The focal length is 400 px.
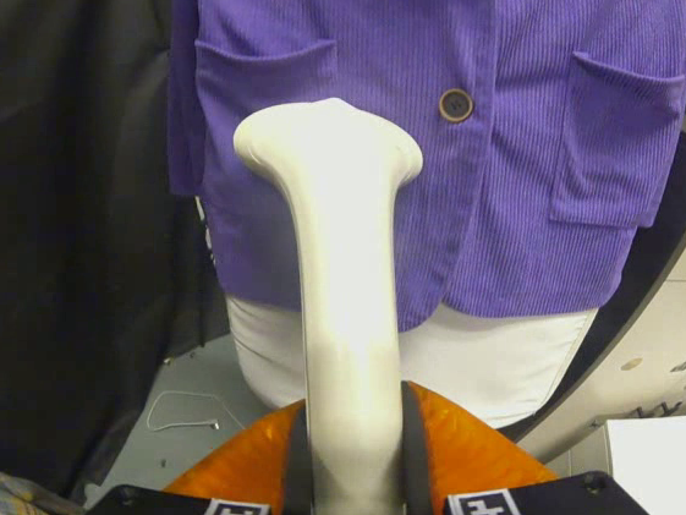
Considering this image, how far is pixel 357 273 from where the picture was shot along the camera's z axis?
0.14 m

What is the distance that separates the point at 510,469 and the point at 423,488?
2.4 centimetres

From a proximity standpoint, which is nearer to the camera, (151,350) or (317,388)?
(317,388)

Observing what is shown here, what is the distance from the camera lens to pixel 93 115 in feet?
2.44

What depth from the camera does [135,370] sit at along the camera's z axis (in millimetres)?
1090

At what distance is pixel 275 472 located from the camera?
0.299 ft

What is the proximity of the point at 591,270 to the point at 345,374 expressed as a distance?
0.25 metres

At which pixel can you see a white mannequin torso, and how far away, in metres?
[497, 357], 0.338 metres

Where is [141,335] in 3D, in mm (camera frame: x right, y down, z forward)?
(-620, 281, 1104)

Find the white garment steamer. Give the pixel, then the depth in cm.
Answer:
(341,273), 13.7 cm

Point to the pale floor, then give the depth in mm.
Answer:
(179, 420), 1103 mm

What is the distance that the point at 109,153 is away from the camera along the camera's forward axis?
83.4 centimetres

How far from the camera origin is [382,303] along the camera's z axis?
0.448 ft

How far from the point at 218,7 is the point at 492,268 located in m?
0.30

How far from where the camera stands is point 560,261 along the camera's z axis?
27.4cm

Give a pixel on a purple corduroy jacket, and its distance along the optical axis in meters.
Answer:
[424, 40], 0.222 meters

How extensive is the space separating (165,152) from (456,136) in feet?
3.25

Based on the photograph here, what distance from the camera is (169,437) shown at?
105.2cm

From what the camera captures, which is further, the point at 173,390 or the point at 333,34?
the point at 173,390

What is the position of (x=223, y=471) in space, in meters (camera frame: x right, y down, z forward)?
(-0.033, 0.066, 0.090)
